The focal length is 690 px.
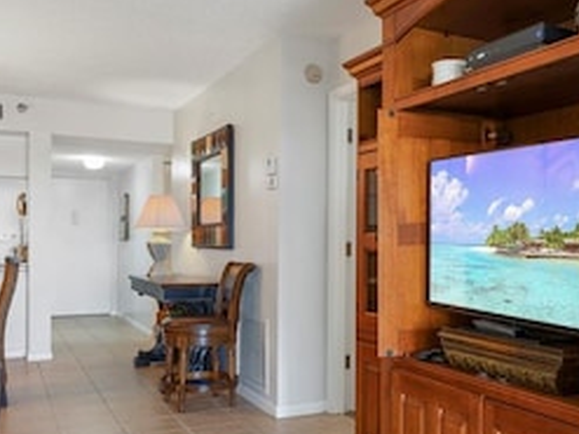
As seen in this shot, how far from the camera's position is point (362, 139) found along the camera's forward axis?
353cm

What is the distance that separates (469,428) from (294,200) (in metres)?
2.85

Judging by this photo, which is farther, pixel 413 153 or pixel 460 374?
pixel 413 153

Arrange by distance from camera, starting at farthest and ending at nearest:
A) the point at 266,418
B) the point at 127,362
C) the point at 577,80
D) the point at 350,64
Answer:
the point at 127,362, the point at 266,418, the point at 350,64, the point at 577,80

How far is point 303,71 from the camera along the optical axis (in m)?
4.84

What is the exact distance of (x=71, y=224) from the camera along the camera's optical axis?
1092 cm

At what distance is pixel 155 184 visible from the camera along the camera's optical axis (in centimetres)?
926

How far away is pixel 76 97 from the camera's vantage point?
23.5 ft

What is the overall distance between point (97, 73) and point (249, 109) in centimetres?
154

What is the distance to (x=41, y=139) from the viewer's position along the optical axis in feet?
23.7

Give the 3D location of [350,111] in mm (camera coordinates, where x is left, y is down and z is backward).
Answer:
(-434, -691, -4735)

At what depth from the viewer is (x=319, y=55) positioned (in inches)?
192

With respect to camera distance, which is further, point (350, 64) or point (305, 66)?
point (305, 66)

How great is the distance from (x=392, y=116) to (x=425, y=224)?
402 mm

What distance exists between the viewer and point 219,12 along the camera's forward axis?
4.45 metres

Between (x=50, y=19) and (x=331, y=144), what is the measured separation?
1918 mm

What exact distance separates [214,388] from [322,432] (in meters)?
1.27

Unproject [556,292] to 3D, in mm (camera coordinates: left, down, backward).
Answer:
(-756, 211, -1858)

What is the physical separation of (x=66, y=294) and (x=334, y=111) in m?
7.24

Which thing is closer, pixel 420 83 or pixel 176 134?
pixel 420 83

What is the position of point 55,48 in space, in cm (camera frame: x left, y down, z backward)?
(164, -118, -541)

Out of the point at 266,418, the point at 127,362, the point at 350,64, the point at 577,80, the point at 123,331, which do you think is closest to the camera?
the point at 577,80

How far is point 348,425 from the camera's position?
14.2 ft
